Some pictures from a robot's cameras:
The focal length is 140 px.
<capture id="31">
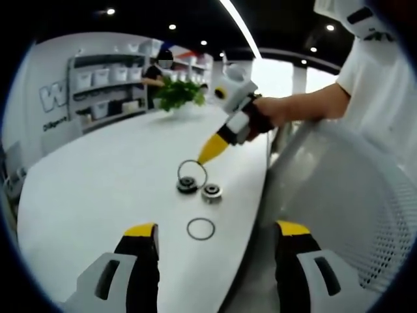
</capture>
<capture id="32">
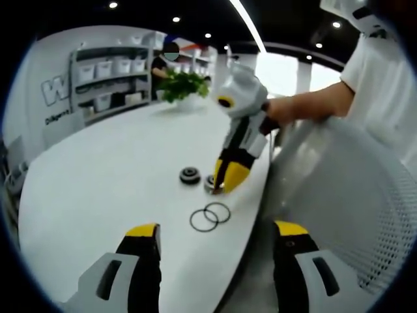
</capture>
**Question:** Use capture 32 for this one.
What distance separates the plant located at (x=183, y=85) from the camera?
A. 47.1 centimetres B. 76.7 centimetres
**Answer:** B

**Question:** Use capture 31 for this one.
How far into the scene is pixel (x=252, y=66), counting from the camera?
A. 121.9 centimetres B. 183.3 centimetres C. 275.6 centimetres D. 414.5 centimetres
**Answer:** D

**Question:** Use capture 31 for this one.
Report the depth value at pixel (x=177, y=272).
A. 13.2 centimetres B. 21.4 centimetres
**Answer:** A

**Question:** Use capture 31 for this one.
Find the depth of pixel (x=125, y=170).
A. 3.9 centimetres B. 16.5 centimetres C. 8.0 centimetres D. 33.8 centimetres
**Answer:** D

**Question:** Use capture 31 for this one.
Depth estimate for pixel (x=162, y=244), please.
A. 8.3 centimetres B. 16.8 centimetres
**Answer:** B

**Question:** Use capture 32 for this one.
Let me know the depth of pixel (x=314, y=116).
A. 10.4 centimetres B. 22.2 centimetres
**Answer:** B

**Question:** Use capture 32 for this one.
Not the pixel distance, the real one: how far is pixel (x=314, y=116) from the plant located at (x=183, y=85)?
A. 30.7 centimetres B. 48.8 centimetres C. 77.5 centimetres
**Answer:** C

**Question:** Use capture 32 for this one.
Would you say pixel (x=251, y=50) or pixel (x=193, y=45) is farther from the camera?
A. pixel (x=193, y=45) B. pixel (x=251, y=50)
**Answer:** B

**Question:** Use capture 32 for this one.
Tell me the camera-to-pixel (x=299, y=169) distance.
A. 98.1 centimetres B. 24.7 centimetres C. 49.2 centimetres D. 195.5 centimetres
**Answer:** B

